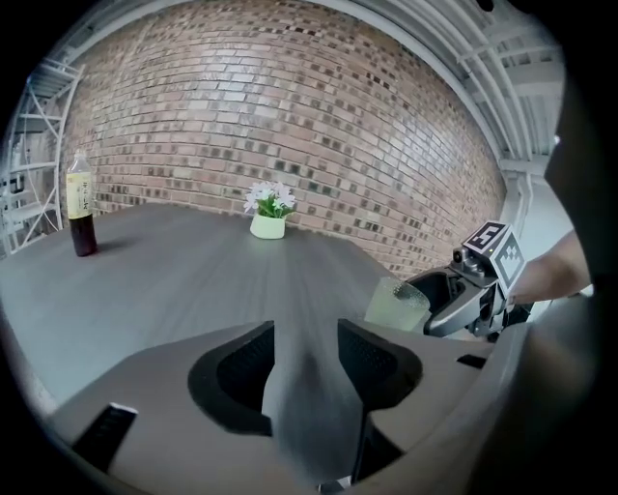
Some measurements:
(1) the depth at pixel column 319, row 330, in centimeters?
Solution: ~20.7 centimeters.
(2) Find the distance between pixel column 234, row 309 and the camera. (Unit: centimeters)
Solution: ~19.7 centimeters.
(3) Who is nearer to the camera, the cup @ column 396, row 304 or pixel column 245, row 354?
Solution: Pixel column 245, row 354.
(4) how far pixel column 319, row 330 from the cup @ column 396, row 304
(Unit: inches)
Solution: ~4.8 inches.
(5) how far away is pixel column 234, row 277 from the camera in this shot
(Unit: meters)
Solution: ~0.265 meters.
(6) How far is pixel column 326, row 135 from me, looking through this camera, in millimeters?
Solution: ~629 millimeters.
